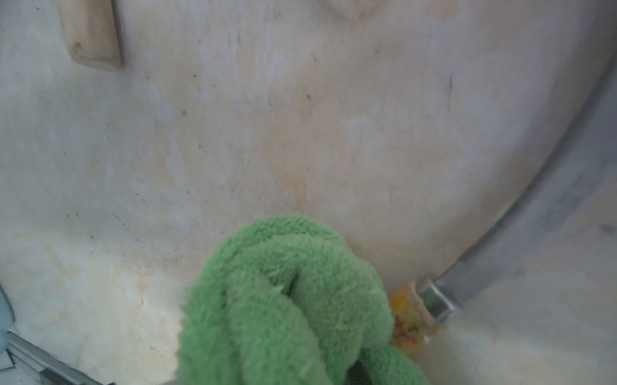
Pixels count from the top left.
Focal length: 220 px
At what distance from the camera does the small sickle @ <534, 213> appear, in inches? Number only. 2.7
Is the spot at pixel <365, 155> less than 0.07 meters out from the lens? no
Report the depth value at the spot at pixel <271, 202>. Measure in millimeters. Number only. 117
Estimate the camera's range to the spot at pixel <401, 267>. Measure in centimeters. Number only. 9.6
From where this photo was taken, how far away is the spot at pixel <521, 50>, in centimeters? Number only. 6.7
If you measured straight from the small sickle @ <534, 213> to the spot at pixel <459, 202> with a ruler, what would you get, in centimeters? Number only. 2.0
